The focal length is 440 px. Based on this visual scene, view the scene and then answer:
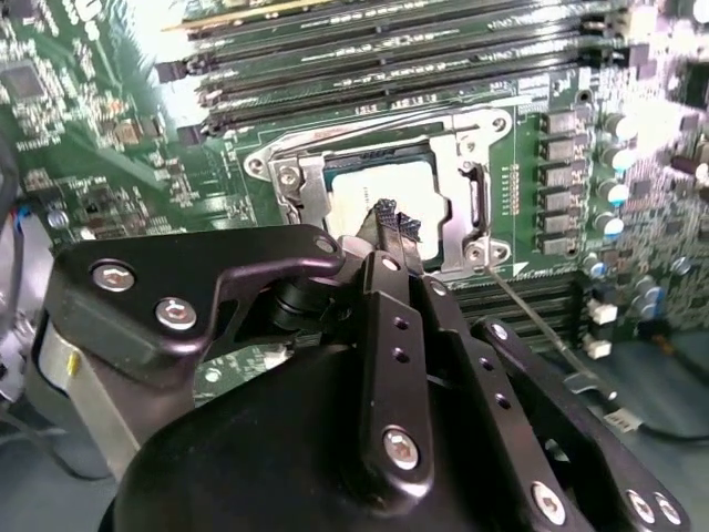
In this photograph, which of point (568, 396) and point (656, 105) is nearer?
point (568, 396)

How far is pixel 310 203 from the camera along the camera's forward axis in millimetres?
173

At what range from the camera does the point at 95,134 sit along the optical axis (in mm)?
165

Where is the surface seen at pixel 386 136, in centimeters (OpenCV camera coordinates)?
(1.2, -4.7, 16.4)

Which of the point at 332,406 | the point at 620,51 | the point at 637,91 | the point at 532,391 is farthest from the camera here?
the point at 637,91

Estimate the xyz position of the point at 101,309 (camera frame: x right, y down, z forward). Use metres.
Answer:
(-0.038, 0.007, 0.066)

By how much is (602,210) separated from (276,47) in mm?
144

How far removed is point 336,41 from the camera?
0.486 feet

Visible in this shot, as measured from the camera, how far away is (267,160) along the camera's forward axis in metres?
0.169

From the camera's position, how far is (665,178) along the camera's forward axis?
6.96 inches

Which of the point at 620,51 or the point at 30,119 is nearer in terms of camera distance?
the point at 620,51

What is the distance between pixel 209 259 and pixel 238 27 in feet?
0.322

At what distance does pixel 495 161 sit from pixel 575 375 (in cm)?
11.1

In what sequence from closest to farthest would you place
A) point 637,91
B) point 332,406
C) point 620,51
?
point 332,406, point 620,51, point 637,91

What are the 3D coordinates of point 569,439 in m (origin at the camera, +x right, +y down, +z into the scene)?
(0.046, 0.037, 0.093)

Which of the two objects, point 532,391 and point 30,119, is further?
point 30,119

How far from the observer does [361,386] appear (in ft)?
0.236

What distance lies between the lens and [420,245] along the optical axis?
18.1cm

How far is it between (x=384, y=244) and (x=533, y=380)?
0.057 m

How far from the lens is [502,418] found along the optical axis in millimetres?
77

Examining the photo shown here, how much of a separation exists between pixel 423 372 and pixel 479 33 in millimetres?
123

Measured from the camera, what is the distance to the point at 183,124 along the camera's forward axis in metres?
0.163

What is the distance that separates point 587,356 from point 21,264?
247 mm
